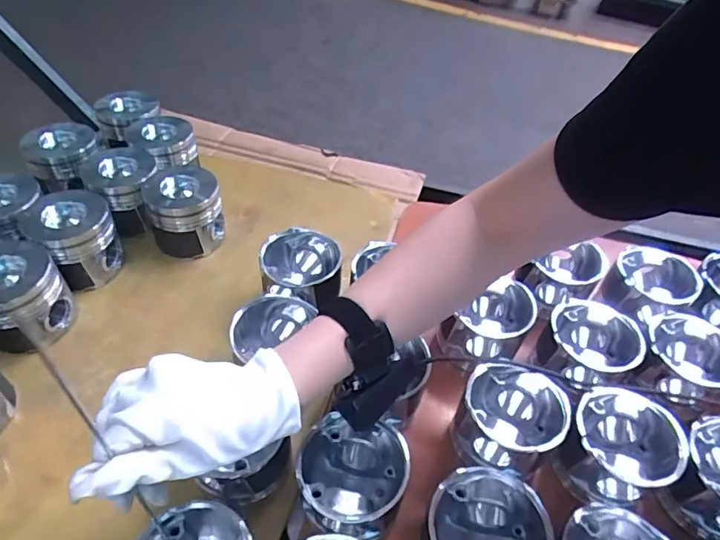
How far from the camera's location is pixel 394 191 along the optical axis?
787 mm

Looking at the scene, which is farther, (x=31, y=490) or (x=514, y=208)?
(x=31, y=490)

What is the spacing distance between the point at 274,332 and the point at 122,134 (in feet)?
1.421

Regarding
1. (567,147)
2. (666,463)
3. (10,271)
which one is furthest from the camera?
(10,271)

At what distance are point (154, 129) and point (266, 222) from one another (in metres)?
0.211

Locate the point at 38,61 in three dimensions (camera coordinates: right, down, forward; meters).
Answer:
(-0.527, -0.342, 0.814)

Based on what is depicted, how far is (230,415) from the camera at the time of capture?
32.2 cm

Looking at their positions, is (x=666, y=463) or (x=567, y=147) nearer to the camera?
(x=567, y=147)

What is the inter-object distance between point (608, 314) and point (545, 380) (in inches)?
4.92

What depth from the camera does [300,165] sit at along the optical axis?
82.6cm

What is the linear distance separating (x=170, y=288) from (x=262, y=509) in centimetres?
31.0

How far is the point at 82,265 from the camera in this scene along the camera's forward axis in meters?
0.591

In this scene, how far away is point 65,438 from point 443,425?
38.9cm

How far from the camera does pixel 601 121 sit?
323 mm

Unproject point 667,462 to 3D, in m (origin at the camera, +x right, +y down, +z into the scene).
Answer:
(0.281, 0.176, 0.455)

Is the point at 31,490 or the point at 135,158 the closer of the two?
the point at 31,490

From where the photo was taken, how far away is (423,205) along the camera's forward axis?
771 millimetres

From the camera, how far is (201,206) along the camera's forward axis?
0.622 m

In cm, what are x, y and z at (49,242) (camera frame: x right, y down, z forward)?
(-34.6, -3.0, 55.4)

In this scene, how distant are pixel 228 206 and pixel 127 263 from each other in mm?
168

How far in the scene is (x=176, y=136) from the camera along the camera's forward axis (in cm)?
72.5

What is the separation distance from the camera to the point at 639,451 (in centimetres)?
47.6

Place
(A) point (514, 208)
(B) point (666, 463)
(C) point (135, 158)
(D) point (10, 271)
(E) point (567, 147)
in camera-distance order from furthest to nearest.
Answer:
(C) point (135, 158) → (D) point (10, 271) → (B) point (666, 463) → (A) point (514, 208) → (E) point (567, 147)
